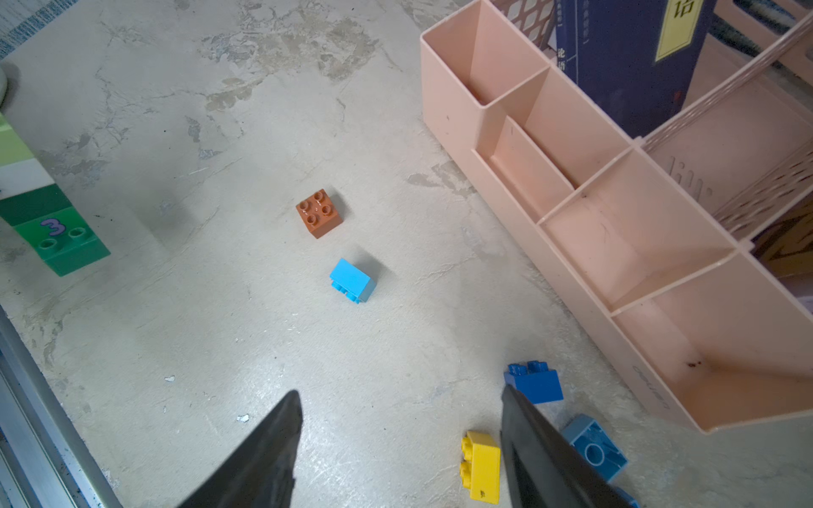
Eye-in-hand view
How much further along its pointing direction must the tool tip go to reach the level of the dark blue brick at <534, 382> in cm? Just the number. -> 8.6
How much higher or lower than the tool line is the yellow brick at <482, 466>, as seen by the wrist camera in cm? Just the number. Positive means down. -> 12.6
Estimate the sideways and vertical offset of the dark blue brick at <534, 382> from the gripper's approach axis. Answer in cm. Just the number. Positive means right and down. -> 9.6, 8.6
